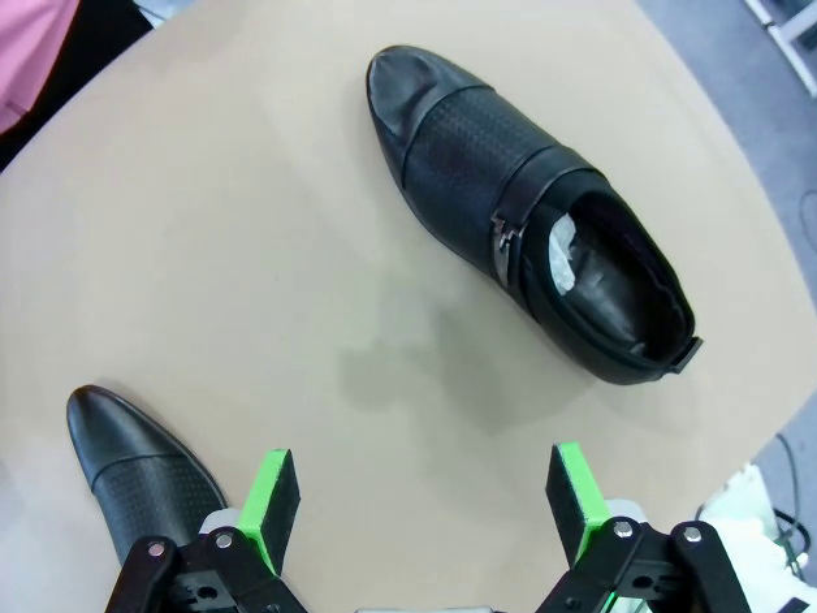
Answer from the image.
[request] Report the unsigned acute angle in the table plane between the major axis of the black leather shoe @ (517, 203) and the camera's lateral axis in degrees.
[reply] 50°
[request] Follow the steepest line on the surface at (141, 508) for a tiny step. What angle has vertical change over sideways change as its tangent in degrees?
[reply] 15°
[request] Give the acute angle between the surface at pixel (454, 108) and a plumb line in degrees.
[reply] 66°
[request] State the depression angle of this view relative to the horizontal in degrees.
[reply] 90°
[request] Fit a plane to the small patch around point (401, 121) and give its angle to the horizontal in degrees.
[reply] 30°
